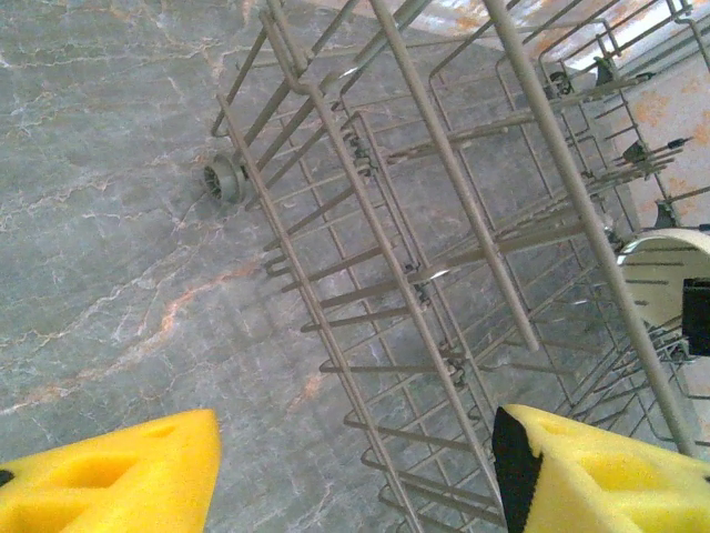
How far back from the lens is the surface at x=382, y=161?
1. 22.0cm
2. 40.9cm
2. 40.9cm
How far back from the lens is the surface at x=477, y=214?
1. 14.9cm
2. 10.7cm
1. 14.9cm
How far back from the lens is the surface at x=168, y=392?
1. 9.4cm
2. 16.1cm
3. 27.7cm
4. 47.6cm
3. 27.7cm
